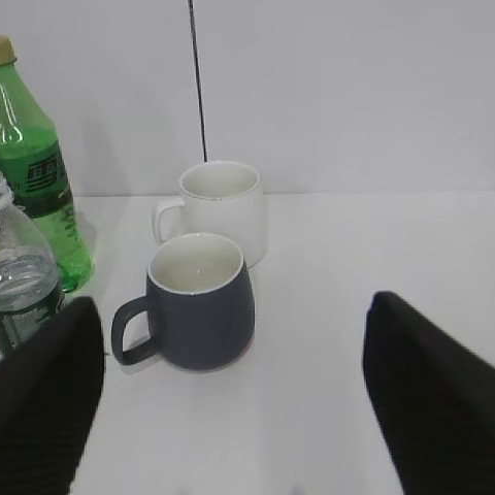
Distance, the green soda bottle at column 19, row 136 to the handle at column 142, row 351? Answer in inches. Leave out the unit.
7.9

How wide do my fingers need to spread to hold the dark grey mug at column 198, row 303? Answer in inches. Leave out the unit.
3.8

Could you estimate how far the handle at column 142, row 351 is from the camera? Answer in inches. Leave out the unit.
15.9

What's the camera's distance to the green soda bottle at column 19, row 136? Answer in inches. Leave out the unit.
16.3

